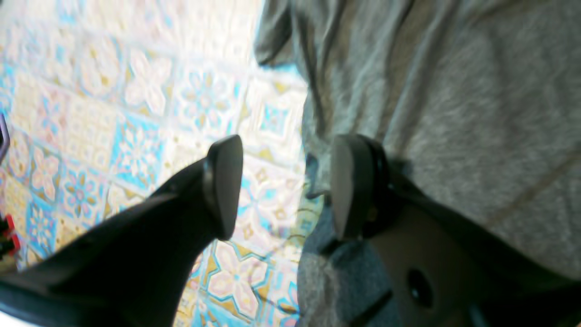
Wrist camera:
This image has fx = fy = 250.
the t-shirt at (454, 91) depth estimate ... 0.204 meters
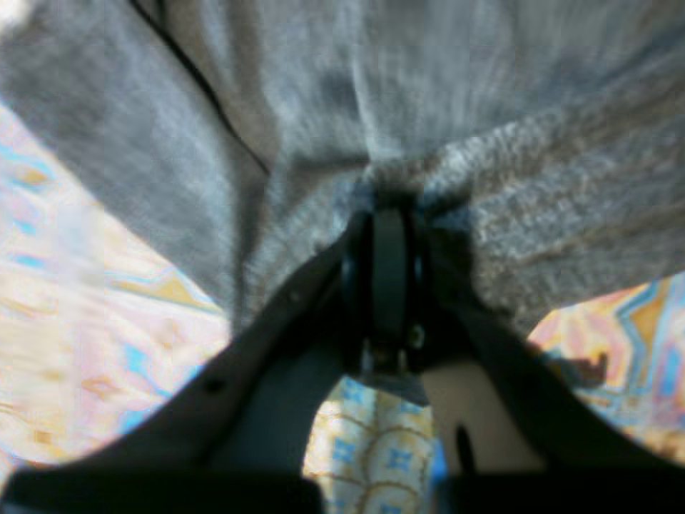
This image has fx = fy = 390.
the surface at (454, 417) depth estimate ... 0.080 meters
